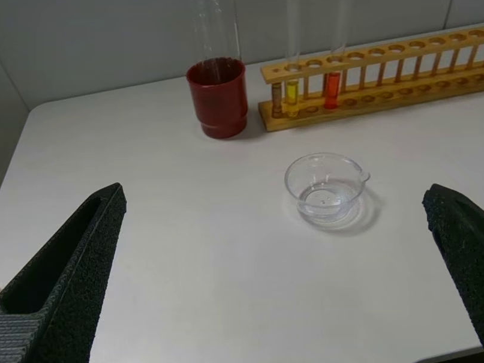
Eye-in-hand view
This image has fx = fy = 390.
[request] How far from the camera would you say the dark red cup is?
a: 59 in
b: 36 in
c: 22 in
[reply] c
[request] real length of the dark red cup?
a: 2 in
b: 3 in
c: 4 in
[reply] c
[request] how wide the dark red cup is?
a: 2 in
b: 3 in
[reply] b
